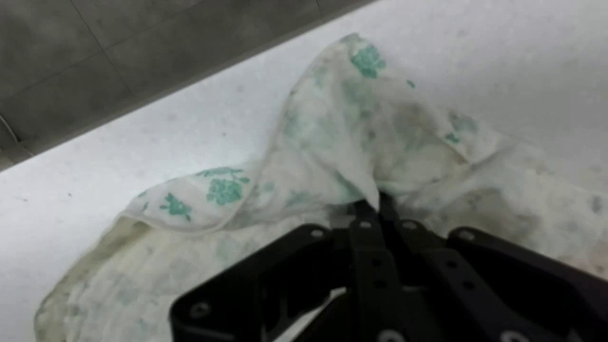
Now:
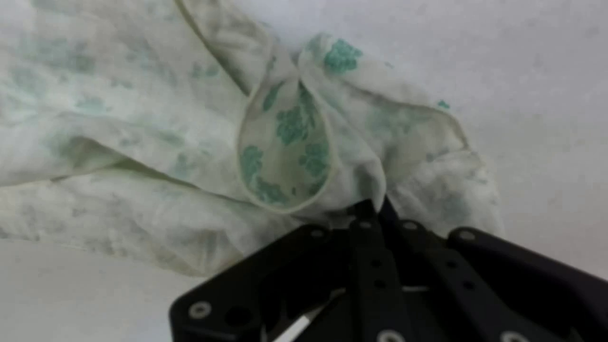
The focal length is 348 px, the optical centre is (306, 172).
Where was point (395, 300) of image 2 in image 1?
on the gripper
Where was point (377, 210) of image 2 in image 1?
on the gripper
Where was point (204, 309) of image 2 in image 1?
on the gripper
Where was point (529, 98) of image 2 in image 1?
out of view
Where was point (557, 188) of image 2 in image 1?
out of view
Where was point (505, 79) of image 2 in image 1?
out of view
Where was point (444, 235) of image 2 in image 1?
on the gripper
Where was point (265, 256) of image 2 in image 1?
on the gripper
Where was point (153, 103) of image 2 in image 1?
out of view
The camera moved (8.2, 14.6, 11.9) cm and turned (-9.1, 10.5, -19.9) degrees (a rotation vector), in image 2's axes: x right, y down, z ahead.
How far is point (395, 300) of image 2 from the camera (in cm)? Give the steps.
Match in image 1: it moves with the camera, so can't triangulate
Estimated depth ≈ 8.1 cm
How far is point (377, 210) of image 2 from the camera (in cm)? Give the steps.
Match in image 1: it moves with the camera, so can't triangulate
Estimated depth ≈ 14.3 cm
